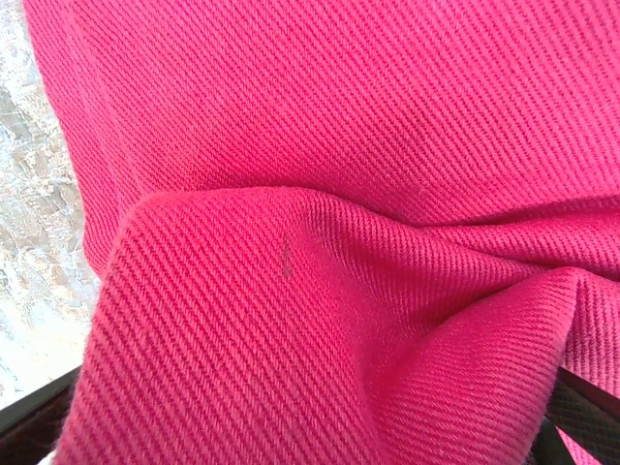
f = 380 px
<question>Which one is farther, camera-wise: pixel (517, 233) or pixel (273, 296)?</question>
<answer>Pixel (517, 233) is the farther one.</answer>
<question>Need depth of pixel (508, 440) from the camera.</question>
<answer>Approximately 6.3 cm.</answer>
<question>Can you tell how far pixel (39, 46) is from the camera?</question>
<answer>8.7 cm from the camera.</answer>
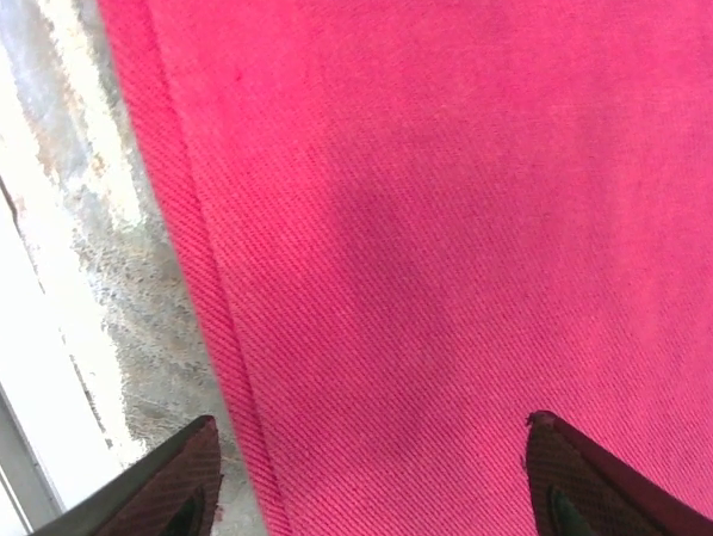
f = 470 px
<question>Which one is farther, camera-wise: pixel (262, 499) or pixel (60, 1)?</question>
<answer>Pixel (262, 499) is the farther one.</answer>
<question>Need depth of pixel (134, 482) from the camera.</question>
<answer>Approximately 6.7 cm.</answer>
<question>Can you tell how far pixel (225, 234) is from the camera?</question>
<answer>10.3 cm from the camera.</answer>
